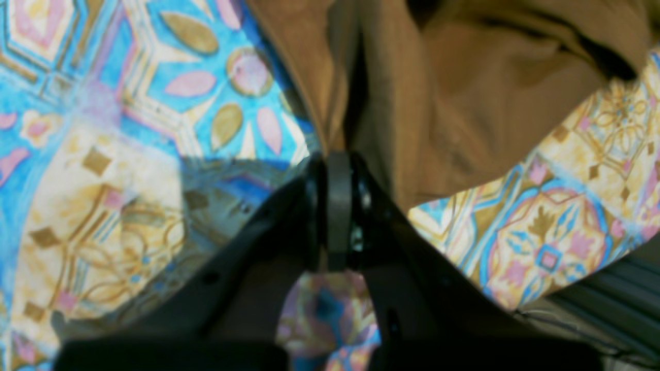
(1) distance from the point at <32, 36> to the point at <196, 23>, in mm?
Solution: 42mm
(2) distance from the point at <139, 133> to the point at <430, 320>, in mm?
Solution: 99mm
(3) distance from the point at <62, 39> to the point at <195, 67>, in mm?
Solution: 34mm
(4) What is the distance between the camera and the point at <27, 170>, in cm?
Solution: 8cm
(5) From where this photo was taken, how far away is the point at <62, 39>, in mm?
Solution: 76mm
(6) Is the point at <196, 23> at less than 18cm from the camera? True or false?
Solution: true
